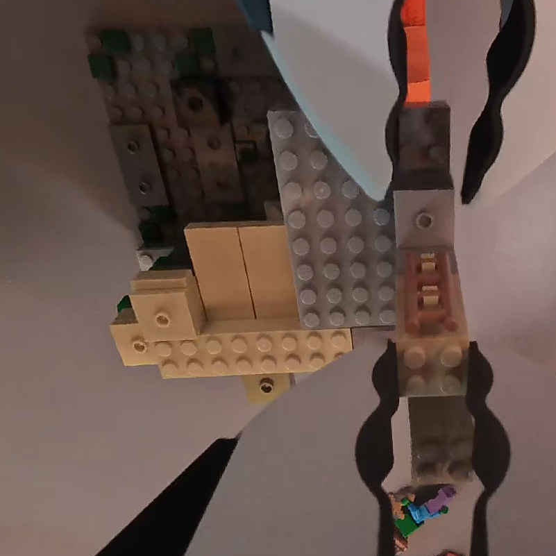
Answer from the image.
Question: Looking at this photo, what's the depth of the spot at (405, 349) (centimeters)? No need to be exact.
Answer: 12

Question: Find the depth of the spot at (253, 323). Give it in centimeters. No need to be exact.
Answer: 20

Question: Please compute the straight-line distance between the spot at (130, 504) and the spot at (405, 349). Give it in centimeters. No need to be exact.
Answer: 30

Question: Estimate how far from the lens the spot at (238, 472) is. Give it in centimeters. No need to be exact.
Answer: 9

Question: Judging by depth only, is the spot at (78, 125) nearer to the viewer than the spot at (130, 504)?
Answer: Yes.

